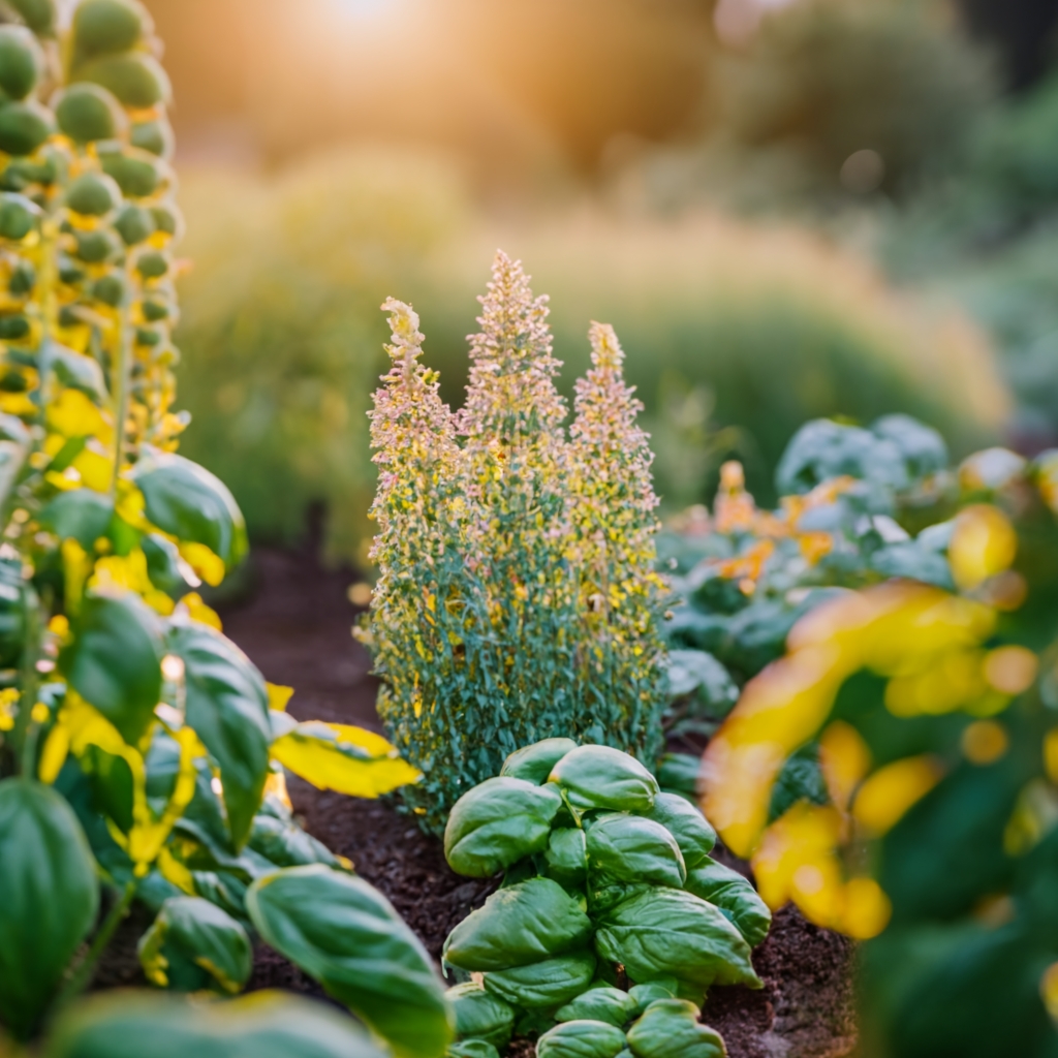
- required jaw opening for the round green fruit located at [90, 114]: 2.8 centimetres
- the yellow leaf located at [343, 759] measured width: 2.5 centimetres
